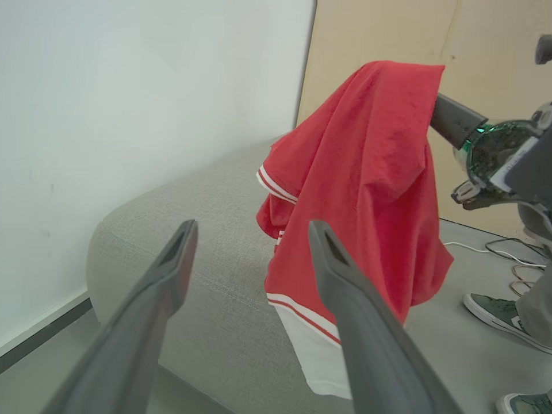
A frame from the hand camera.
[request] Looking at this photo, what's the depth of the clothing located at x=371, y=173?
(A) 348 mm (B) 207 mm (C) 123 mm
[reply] B
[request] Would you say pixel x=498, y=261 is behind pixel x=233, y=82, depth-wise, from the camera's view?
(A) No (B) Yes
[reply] B
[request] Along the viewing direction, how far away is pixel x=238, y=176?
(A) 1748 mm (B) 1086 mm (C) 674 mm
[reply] C
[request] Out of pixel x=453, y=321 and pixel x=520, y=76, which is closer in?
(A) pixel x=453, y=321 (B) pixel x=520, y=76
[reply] A
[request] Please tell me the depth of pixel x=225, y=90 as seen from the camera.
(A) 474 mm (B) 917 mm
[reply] B
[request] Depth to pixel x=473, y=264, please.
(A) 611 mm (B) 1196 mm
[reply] B
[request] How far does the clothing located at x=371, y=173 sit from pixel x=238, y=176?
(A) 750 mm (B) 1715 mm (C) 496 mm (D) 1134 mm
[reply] C
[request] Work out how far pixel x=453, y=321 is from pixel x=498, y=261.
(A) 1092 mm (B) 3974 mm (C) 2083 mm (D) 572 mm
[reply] D
